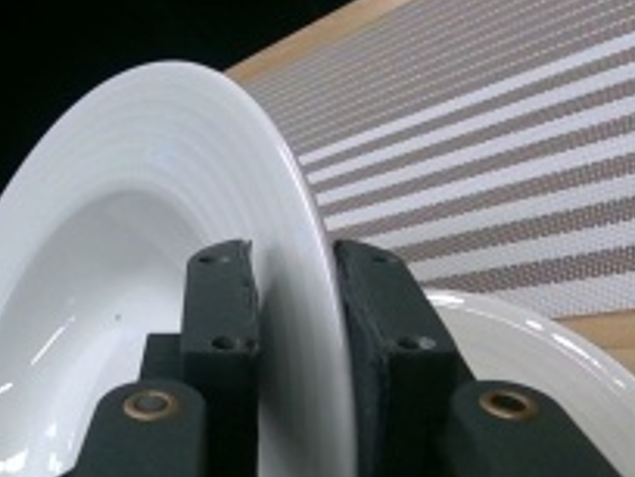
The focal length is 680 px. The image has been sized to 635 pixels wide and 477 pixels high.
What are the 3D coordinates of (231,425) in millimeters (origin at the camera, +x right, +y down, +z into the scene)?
(-10, 21, 76)

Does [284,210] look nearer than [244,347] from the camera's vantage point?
No

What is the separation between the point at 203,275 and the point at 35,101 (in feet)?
4.704

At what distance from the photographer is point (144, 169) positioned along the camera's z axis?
0.166 meters

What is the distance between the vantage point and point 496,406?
0.241ft

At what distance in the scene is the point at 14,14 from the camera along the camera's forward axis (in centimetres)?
133.3

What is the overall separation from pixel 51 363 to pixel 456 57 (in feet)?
0.920

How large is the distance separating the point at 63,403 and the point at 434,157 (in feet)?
0.679

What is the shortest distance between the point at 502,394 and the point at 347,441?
0.059 ft

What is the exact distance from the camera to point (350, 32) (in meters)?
0.529

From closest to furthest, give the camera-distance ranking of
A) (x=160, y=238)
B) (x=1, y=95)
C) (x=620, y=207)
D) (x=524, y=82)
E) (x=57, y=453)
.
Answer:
(x=160, y=238), (x=57, y=453), (x=620, y=207), (x=524, y=82), (x=1, y=95)

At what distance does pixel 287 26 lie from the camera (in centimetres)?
152.9

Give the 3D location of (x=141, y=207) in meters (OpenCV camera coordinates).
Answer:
(-0.046, -0.008, 0.174)

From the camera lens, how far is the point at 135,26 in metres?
1.526

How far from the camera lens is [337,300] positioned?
0.282ft

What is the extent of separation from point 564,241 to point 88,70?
139.9cm

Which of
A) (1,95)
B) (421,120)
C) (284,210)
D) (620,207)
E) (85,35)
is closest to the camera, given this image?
(284,210)

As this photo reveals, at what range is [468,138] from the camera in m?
0.326

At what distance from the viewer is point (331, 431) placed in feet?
0.260

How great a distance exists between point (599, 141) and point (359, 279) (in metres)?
0.209

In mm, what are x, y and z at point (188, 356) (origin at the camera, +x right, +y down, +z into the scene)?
(-14, 13, 74)

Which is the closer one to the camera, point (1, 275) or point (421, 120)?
point (1, 275)

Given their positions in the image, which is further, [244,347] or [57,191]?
[57,191]
